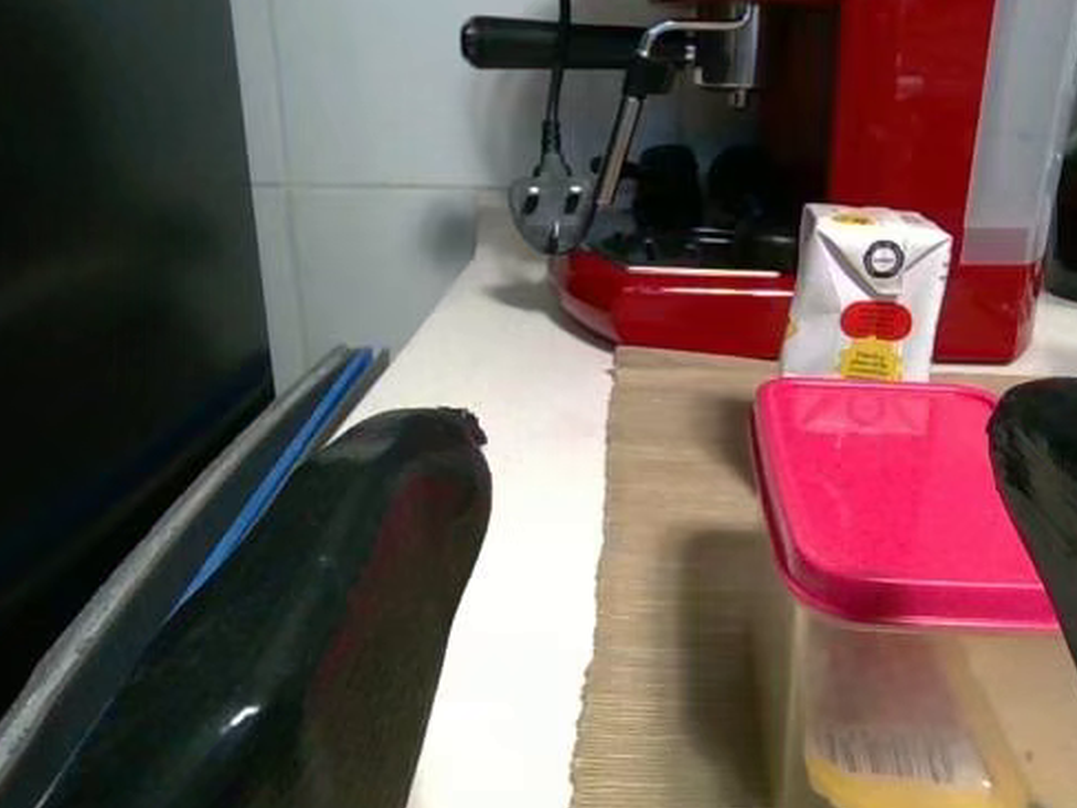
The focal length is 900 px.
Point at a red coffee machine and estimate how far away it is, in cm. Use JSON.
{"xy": [841, 47], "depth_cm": 41.9}
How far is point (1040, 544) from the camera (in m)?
0.10
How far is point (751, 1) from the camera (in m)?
0.43
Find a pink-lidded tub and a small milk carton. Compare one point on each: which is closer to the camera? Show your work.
Pink-lidded tub: at (912, 621), depth ≈ 14.6 cm
Small milk carton: at (864, 294), depth ≈ 27.8 cm
Depths: 14.6 < 27.8
Closer: pink-lidded tub
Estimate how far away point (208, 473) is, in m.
0.44
